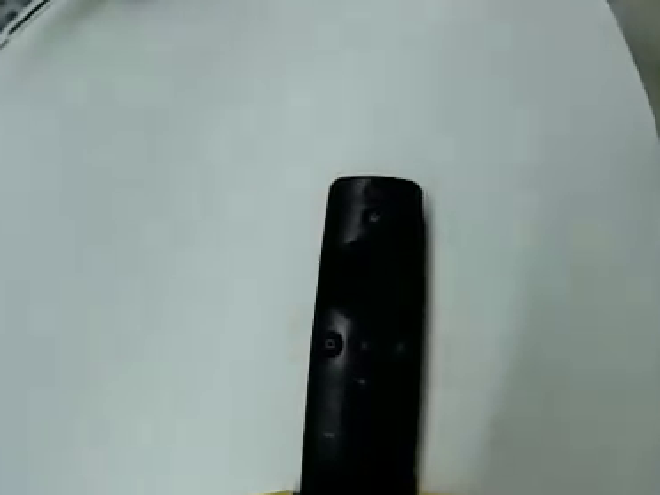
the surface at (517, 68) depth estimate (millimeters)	196
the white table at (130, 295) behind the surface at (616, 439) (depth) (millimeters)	53
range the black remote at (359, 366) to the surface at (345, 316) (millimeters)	16
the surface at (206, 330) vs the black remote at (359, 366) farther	surface at (206, 330)
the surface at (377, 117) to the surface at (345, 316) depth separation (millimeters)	69
